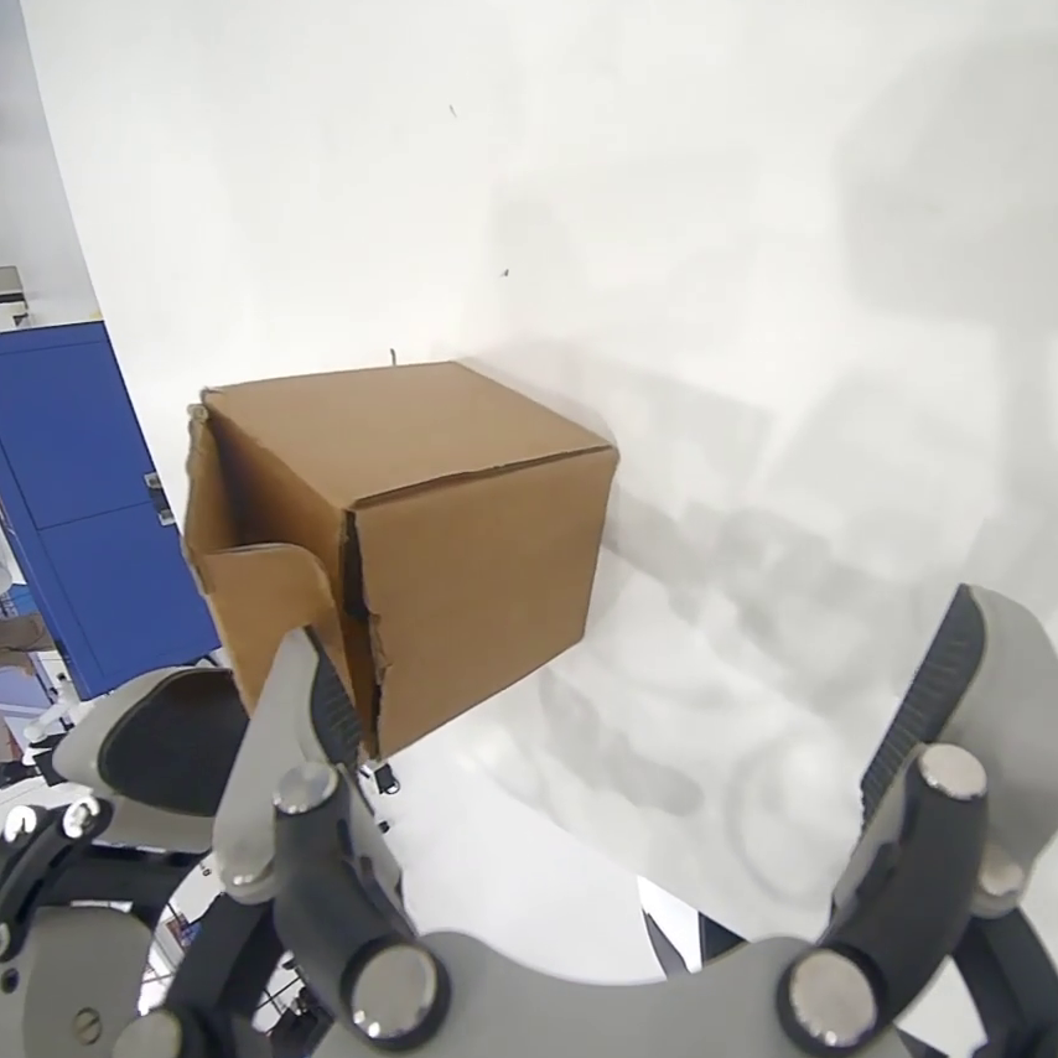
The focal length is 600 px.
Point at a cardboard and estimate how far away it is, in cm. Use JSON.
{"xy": [414, 512], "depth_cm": 12.2}
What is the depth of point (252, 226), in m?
0.27
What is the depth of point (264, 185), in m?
0.25
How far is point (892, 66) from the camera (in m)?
0.10
